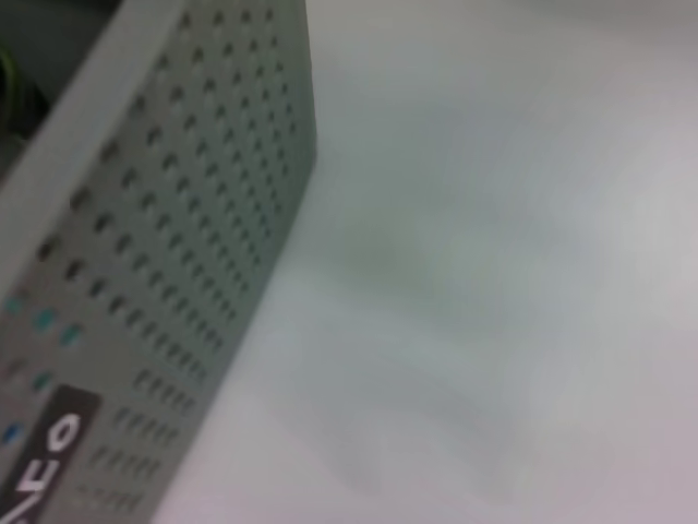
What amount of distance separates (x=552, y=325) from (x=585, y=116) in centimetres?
9.4

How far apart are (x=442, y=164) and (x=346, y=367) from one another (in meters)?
0.09

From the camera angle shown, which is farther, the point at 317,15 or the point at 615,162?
the point at 317,15

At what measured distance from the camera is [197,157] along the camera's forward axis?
6.20 inches

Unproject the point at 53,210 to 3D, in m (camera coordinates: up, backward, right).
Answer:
(0.008, -0.098, -0.042)

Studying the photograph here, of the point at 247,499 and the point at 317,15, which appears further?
the point at 317,15

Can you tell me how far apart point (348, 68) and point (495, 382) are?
5.92 inches

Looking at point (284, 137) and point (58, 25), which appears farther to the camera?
point (58, 25)

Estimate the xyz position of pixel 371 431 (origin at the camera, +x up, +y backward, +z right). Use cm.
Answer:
(-5.9, -23.8, 1.0)

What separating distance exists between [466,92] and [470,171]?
3.9 centimetres

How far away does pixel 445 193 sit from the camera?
271 mm

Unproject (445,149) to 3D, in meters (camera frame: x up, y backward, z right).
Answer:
(0.049, -0.278, 0.043)

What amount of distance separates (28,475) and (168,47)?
89 millimetres

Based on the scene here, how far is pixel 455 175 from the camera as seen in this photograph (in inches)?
10.76

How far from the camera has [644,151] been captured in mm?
273

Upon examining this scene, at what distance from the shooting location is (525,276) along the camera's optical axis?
0.840ft

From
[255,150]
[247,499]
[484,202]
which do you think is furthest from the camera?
[484,202]

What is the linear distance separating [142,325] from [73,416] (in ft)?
0.08

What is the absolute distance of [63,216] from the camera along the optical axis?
0.11 metres

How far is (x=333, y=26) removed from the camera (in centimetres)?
30.4

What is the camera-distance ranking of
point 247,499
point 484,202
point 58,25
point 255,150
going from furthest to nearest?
point 58,25, point 484,202, point 247,499, point 255,150

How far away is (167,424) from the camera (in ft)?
0.64

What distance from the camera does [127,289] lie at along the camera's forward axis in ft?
0.47
